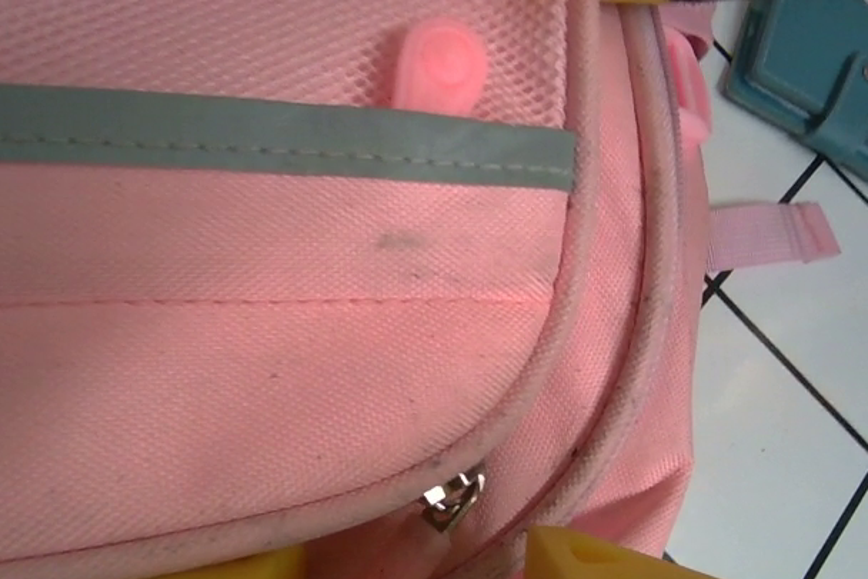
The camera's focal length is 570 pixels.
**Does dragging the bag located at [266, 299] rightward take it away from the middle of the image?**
no

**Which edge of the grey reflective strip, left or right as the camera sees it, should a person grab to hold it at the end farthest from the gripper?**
left

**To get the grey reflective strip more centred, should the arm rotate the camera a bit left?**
yes

